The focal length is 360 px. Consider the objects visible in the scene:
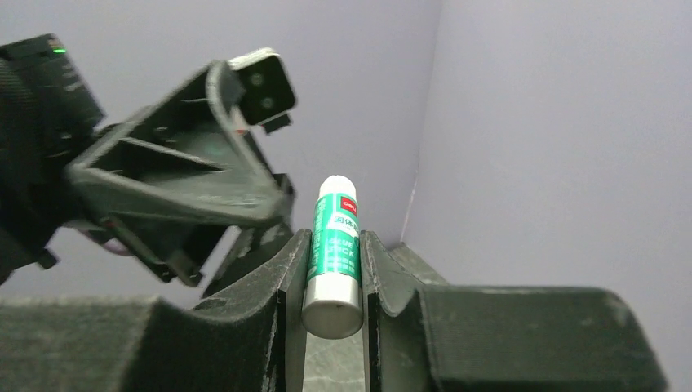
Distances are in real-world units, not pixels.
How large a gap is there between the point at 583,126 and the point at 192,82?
21.97 inches

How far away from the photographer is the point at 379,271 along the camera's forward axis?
9.6 centimetres

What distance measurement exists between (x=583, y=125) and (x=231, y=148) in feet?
1.836

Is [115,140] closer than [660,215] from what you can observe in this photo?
Yes

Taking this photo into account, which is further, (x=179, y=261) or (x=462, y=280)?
(x=462, y=280)

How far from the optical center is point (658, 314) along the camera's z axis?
0.486 meters

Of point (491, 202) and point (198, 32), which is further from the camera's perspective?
point (491, 202)

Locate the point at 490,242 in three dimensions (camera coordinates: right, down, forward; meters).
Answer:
(0.282, 0.098, 0.724)

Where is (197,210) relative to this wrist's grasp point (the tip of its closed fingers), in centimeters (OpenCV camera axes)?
(-4.9, -1.3, -2.3)

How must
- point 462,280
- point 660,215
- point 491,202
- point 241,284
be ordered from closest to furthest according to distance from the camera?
point 241,284
point 660,215
point 491,202
point 462,280

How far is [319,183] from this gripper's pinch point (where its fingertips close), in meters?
0.608

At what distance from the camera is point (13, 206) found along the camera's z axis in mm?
201

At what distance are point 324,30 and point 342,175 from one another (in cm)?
29.2

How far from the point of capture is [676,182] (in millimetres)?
447

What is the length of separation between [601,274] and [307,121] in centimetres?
55.6

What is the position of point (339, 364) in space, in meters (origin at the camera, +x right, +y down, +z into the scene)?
(-0.022, 0.299, 0.620)

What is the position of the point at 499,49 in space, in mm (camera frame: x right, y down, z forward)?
(263, -260, 631)

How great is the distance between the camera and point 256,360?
6.0 cm

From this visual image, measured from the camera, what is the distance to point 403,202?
92.2 cm

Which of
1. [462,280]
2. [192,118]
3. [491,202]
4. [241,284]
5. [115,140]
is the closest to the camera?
[241,284]

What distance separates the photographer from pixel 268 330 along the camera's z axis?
68 mm

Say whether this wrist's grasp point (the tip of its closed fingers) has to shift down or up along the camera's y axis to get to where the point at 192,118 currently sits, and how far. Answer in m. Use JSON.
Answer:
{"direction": "up", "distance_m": 0.056}

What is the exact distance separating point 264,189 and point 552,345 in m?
0.110

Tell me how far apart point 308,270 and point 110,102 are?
526 mm

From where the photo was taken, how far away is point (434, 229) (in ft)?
2.839

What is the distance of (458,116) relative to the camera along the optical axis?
29.14 inches

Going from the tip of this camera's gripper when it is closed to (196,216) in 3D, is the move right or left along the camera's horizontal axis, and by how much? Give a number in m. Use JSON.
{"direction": "left", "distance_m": 0.051}
